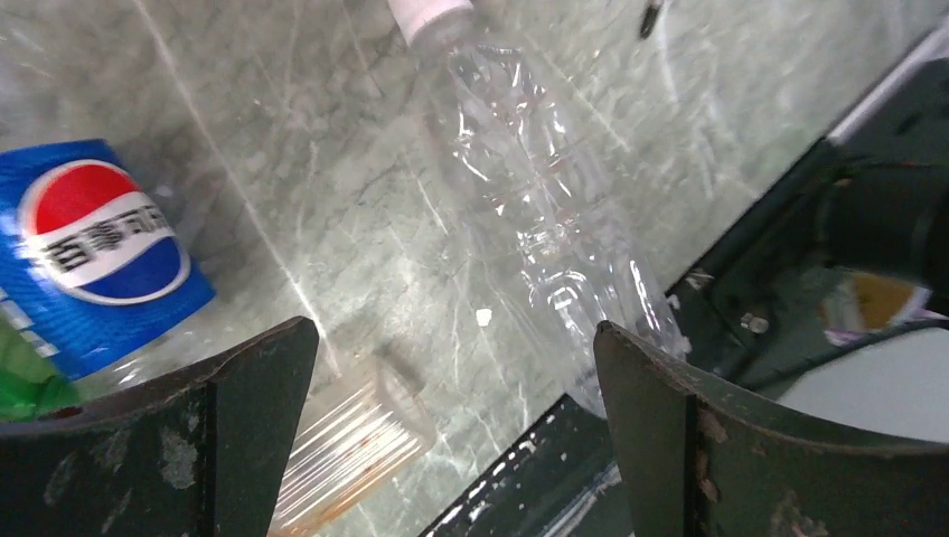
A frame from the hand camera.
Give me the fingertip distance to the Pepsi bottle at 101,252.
12.4 centimeters.
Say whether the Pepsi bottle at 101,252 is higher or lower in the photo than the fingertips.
Higher.
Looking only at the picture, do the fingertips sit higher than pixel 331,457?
Yes.
